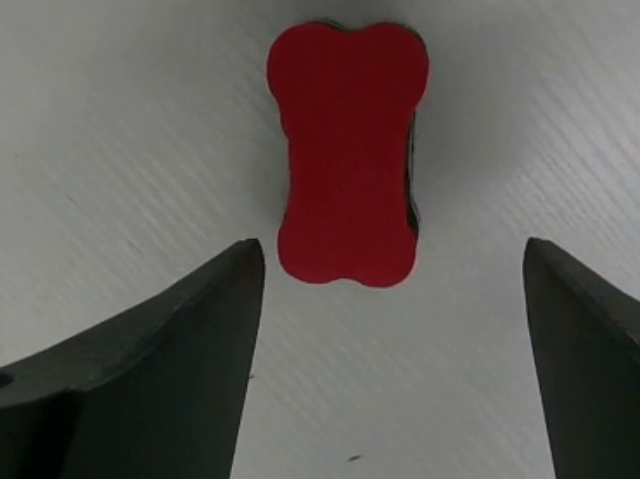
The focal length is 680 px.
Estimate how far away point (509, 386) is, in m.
0.223
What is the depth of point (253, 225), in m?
0.205
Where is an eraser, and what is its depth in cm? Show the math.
Position in the image: (346, 151)
Endpoints: (342, 278), (348, 29)
Apparent span = √((348 - 342)² + (278 - 29)²) = 249 px
Physical span ≈ 6.8 cm
Depth = focal length · physical span / apparent span = 680 · 6.8 / 249 = 18.6 cm
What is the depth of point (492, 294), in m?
0.211
